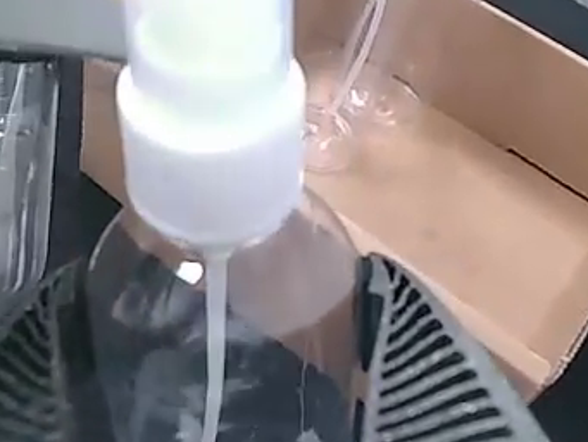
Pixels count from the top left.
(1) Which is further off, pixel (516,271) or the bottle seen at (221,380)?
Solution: pixel (516,271)
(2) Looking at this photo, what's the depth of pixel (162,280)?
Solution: 4 inches
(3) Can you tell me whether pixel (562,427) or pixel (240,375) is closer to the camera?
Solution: pixel (240,375)
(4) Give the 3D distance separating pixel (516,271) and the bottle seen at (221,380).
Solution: 7 inches
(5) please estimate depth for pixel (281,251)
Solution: 4 inches
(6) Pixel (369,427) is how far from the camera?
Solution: 4 inches
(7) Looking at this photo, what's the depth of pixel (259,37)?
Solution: 3 inches
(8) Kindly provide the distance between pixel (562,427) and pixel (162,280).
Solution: 7 inches
